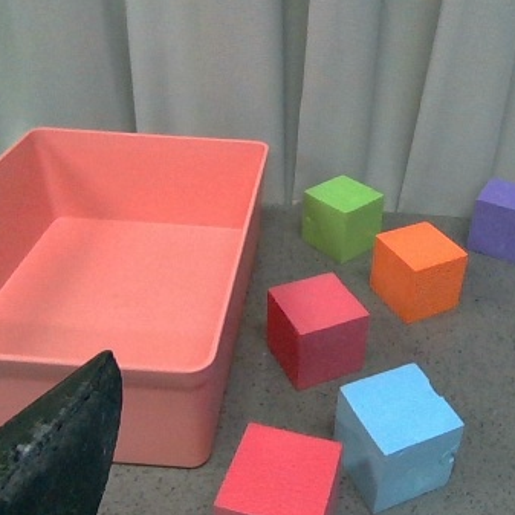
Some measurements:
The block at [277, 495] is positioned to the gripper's left.
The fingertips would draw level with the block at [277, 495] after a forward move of 14.3 cm.
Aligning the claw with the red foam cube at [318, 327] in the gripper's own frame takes 0.8 cm to the left and 19.6 cm down.
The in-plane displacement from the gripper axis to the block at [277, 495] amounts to 3.1 cm to the left and 20.5 cm down.
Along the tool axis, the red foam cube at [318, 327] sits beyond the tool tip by 28.4 cm.
